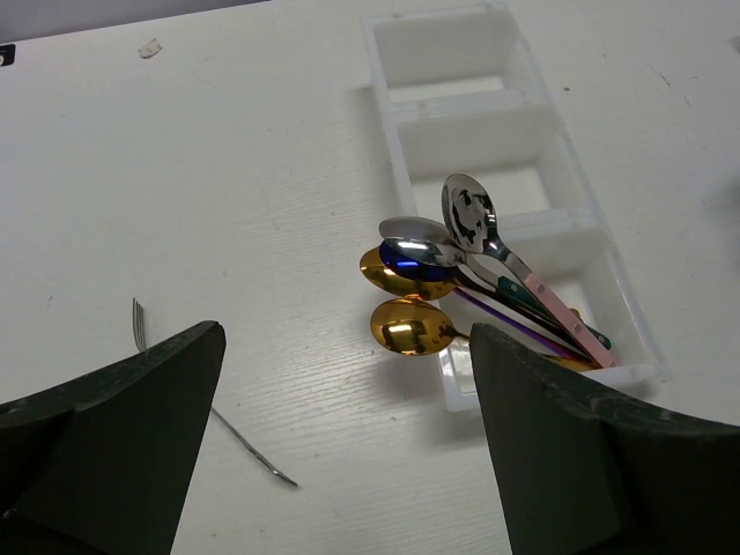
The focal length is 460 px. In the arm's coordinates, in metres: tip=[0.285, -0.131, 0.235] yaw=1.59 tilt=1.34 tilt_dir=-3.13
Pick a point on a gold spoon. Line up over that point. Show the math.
Gold spoon: at (409, 326)
Going straight down, the gripper lands at: (349, 429)
Gap right in the image ≈ 0.038 m
Gap up in the image ≈ 0.051 m
Image right, in the arm's axes = (cos(yaw), sin(yaw)) = (cos(1.59), sin(1.59)) = (-0.019, 1.000)
Image up, in the arm's axes = (-sin(yaw), cos(yaw)) = (-1.000, -0.019)
Move = gap right * image right + gap up * image up = 0.038 * (-0.019, 1.000) + 0.051 * (-1.000, -0.019) = (-0.052, 0.037) m
New position = tip + move = (0.285, -0.131) + (-0.052, 0.037) = (0.233, -0.094) m
Distance to move = sqrt((-0.052)^2 + 0.037^2) = 0.064 m
Lined up before the move (within 0.02 m)? 0.064 >= 0.02, so no
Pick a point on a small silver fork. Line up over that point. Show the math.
Small silver fork: at (140, 332)
Going straight down, the gripper lands at: (349, 429)
Gap right in the image ≈ -0.179 m
Gap up in the image ≈ 0.077 m
Image right, in the arm's axes = (cos(yaw), sin(yaw)) = (cos(1.59), sin(1.59)) = (-0.019, 1.000)
Image up, in the arm's axes = (-sin(yaw), cos(yaw)) = (-1.000, -0.019)
Move = gap right * image right + gap up * image up = -0.179 * (-0.019, 1.000) + 0.077 * (-1.000, -0.019) = (-0.074, -0.180) m
New position = tip + move = (0.285, -0.131) + (-0.074, -0.180) = (0.211, -0.311) m
Distance to move = sqrt((-0.074)^2 + (-0.180)^2) = 0.195 m
Lined up before the move (within 0.02 m)? 0.195 >= 0.02, so no
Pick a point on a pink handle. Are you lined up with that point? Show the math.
Pink handle: at (533, 282)
Going straight down, the gripper lands at: (349, 429)
Gap right in the image ≈ 0.131 m
Gap up in the image ≈ 0.093 m
Image right, in the arm's axes = (cos(yaw), sin(yaw)) = (cos(1.59), sin(1.59)) = (-0.019, 1.000)
Image up, in the arm's axes = (-sin(yaw), cos(yaw)) = (-1.000, -0.019)
Move = gap right * image right + gap up * image up = 0.131 * (-0.019, 1.000) + 0.093 * (-1.000, -0.019) = (-0.095, 0.129) m
New position = tip + move = (0.285, -0.131) + (-0.095, 0.129) = (0.190, -0.002) m
Distance to move = sqrt((-0.095)^2 + 0.129^2) = 0.160 m
Lined up (within 0.02 m)? 0.160 >= 0.02, so no
